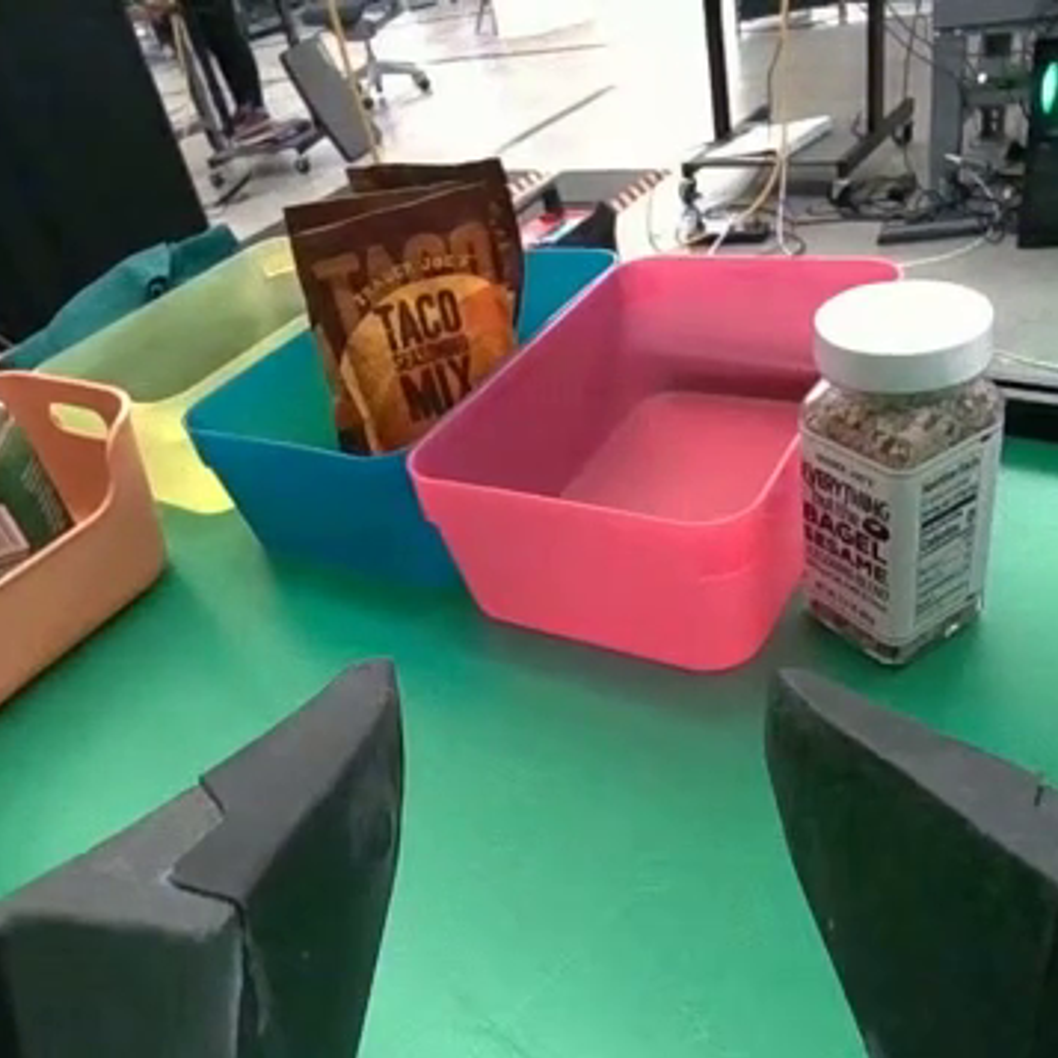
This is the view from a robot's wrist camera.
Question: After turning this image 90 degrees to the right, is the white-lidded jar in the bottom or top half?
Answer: bottom

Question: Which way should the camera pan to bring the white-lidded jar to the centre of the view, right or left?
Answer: right

